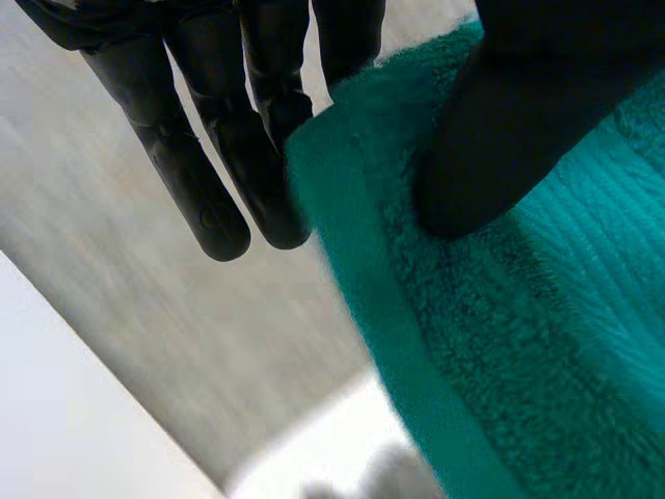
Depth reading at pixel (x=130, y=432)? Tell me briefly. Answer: Roughly 52.3 cm from the viewpoint.
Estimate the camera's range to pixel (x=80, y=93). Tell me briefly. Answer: 50.5 cm from the camera.
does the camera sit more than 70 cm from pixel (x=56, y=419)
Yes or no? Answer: no
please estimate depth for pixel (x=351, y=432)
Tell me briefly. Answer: Around 50.1 cm.
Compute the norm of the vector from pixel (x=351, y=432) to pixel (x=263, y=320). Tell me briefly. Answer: Straight line: 19.0 cm.
